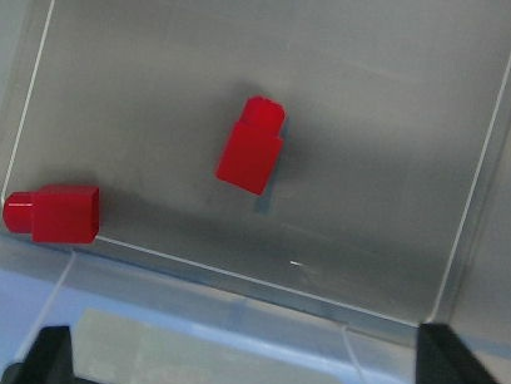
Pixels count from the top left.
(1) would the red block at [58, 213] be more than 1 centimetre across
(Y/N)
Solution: Y
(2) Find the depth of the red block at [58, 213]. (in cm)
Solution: 35.4 centimetres
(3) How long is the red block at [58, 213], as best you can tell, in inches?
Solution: 2.3 inches
